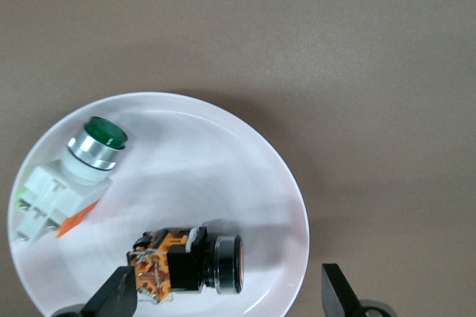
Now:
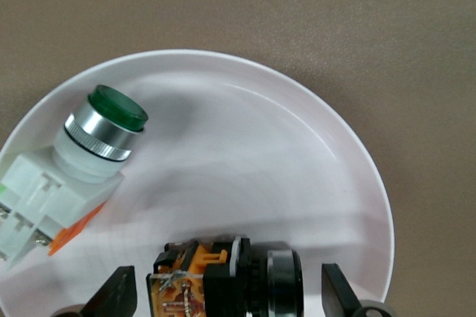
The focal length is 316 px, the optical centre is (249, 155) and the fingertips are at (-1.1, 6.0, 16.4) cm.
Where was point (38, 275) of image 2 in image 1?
[50, 253]
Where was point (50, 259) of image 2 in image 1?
[58, 240]
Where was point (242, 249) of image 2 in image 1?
[198, 235]
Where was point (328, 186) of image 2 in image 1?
[263, 187]
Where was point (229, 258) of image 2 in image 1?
[187, 240]
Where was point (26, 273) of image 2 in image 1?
[41, 250]
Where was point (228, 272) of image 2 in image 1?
[185, 249]
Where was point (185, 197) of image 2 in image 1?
[158, 196]
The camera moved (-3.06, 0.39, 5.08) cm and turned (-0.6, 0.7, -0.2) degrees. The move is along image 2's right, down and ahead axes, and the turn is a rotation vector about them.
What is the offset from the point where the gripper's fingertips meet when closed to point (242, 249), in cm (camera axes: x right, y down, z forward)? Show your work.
Match in image 1: (198, 235)
Lens distortion: small
Corrected for the turn = (198, 235) rotated by (0.6, -0.7, 0.2) degrees = (194, 231)
Shift in x = 194 − 242 = -48 px
Pixels from centre = 194 − 249 = -55 px
Depth = (focal length × move right − pixels from centre × move ahead) / shift = (316 × (-3.06) − (-55) × 5.08) / (-48) = (-966.96 − (-279.4)) / (-48) = -687.56 / (-48) = 14.3 cm
Right of the camera = (x − centre x) × depth / focal length = (242 − 249) × 14.3 / 316 = -0.3 cm
Down from the camera = (y − centre y) × depth / focal length = (249 − 155) × 14.3 / 316 = 4.3 cm
Offset = (right, down, depth) − fingertips = (-0.3, 4.3, 14.3) − (-1.1, 6.0, 16.4) = (0.8, -1.7, -2.1) cm
Between the fingers? no
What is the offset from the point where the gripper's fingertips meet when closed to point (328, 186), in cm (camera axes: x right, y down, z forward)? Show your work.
Match in image 1: (263, 187)
Lens distortion: small
Corrected for the turn = (263, 187) rotated by (0.6, -0.7, 0.2) degrees = (259, 184)
Shift in x = 259 − 328 = -69 px
Pixels from centre = 259 − 249 = 10 px
Depth = (focal length × move right − pixels from centre × move ahead) / shift = (316 × (-3.06) − 10 × 5.08) / (-69) = (-966.96 − 50.8) / (-69) = -1017.76 / (-69) = 14.8 cm
Right of the camera = (x − centre x) × depth / focal length = (328 − 249) × 14.8 / 316 = 3.7 cm
Down from the camera = (y − centre y) × depth / focal length = (186 − 155) × 14.8 / 316 = 1.5 cm
Offset = (right, down, depth) − fingertips = (3.7, 1.5, 14.8) − (-1.1, 6.0, 16.4) = (4.8, -4.5, -1.6) cm
Between the fingers? no
